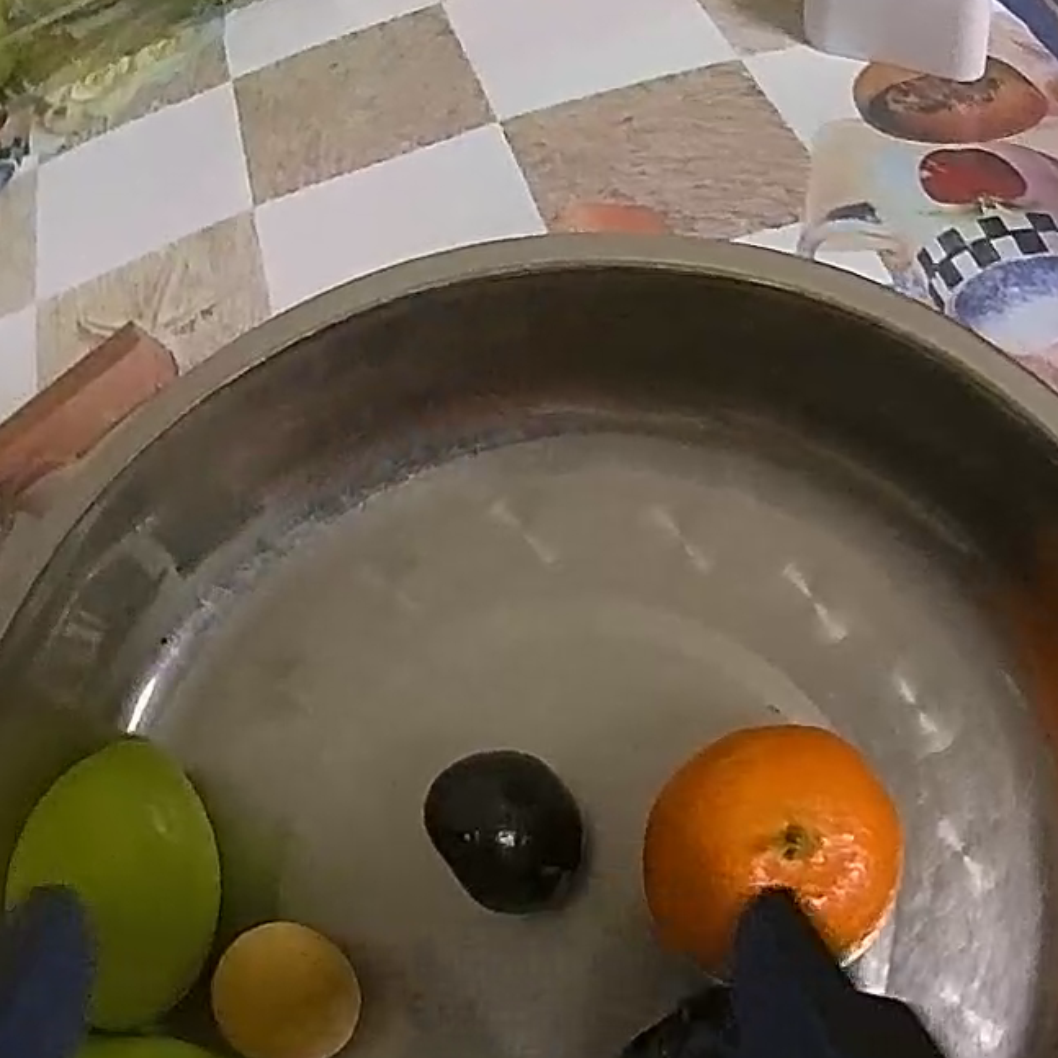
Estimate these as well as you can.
### Taking min over x of the image's centre point and the green fruit near (123, 829), which would be picked, the object or the centre?
the object

### Suppose the frame were flipped horizontally; would the orange near (757, 808) then be rightward of the dark cherry near (504, 823)?
no

### Would the right arm have the shorter reach to the green fruit near (123, 829), if arms stood at the photo's left and right edges?
no

### If the dark cherry near (504, 823) and the orange near (757, 808) are sorted by x with reverse=True, which ends up last, the orange near (757, 808) or the dark cherry near (504, 823)?
the dark cherry

